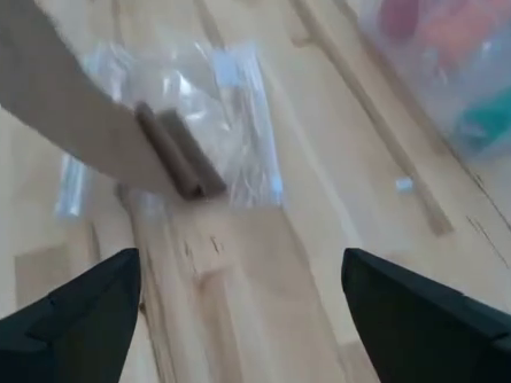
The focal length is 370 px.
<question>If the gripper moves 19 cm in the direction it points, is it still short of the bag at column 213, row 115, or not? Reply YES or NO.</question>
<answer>YES</answer>
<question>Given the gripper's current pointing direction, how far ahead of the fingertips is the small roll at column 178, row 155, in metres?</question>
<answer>~0.223 m</answer>
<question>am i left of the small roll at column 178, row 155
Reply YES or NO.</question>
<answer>NO</answer>
